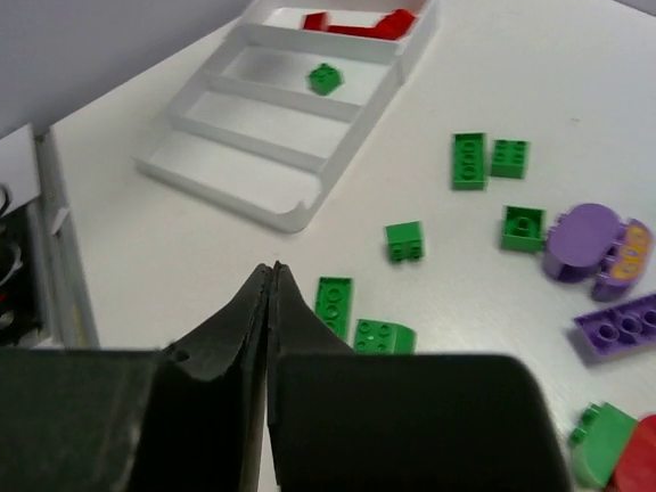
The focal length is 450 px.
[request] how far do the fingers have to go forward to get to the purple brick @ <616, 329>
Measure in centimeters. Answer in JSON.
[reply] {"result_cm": 6.1}
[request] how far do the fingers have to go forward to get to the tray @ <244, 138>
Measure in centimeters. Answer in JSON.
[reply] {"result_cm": 33.8}
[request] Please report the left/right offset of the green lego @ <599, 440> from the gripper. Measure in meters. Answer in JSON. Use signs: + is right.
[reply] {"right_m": 0.198}
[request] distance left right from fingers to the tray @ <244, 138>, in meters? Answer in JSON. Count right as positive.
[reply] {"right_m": -0.053}
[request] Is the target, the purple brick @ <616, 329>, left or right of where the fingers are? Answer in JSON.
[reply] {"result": "right"}
